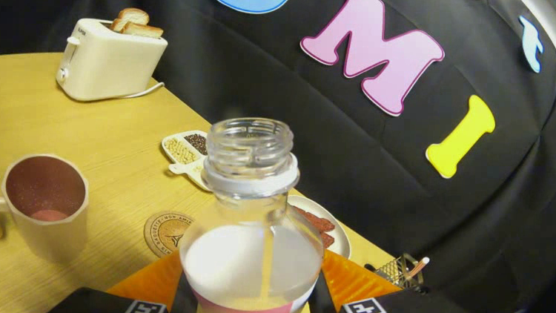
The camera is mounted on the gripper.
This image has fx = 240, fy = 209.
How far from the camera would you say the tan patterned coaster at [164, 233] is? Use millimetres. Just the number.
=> 257
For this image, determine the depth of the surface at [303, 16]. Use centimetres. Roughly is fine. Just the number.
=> 57
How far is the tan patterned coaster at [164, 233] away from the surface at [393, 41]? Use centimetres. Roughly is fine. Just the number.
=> 73
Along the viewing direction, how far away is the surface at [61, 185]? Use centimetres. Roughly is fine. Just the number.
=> 15
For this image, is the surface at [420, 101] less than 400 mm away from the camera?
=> No
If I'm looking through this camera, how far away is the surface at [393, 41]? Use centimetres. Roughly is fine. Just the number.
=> 56
